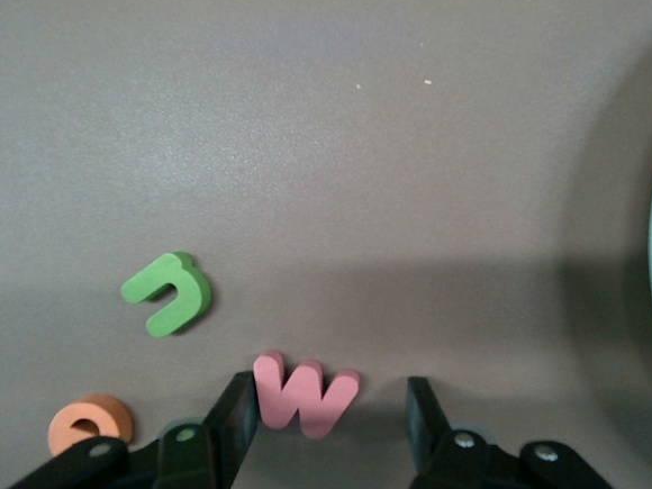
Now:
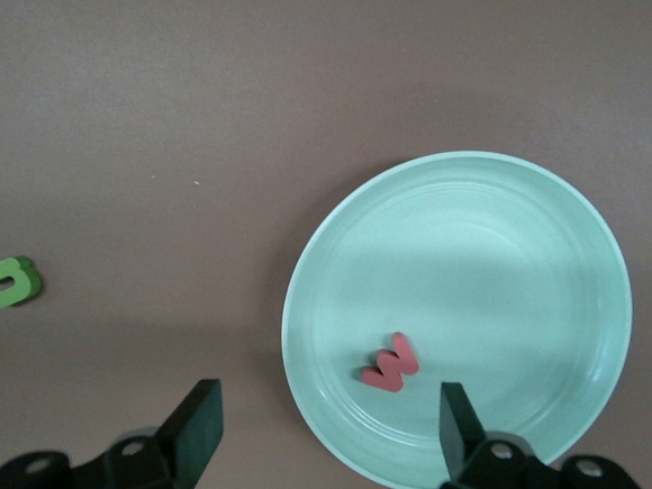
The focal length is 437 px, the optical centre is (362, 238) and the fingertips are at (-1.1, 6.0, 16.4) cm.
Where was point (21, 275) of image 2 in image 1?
[186, 278]
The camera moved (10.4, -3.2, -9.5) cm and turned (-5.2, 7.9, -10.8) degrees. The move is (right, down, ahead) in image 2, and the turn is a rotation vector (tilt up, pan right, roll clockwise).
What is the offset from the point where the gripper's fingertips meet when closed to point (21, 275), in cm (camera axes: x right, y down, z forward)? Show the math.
In image 1: (186, 278)
Lens distortion: small
Corrected for the turn = (186, 278) rotated by (5.2, -7.9, 10.8) degrees = (111, 198)
Disparity in x = 111 - 21 = 90 px
Pixels from centre = 111 - 362 = -251 px
Depth = (focal length * move right - pixels from centre * move ahead) / disparity = (437 * 10.4 - (-251) * (-9.5)) / 90 = (4544.8 - 2384.5) / 90 = 2160.3 / 90 = 24.0 cm
Right of the camera ~ -19.0 cm
Down from the camera ~ 2.0 cm
From the fingertips = (right, down, depth) - fingertips = (-19.0, 2.0, 24.0) - (-1.1, 6.0, 16.4) = (-17.9, -4.0, 7.6) cm
If I closed now, would that point be between the fingertips? no
